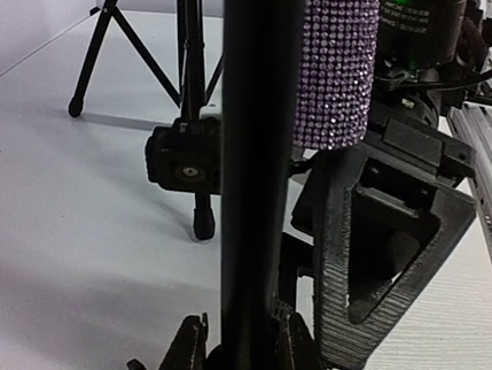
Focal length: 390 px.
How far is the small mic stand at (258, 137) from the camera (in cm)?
5.7
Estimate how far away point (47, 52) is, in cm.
64.6
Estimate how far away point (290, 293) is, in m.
0.182
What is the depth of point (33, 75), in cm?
57.4
